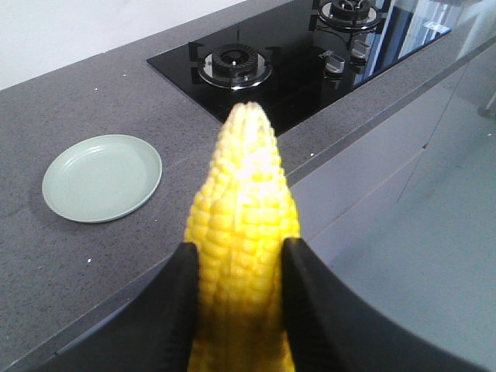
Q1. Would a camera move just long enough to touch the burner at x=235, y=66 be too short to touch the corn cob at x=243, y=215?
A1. no

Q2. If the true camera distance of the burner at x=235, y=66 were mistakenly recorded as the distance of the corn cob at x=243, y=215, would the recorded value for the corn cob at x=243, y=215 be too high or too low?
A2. too high

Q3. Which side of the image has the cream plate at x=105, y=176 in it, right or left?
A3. left

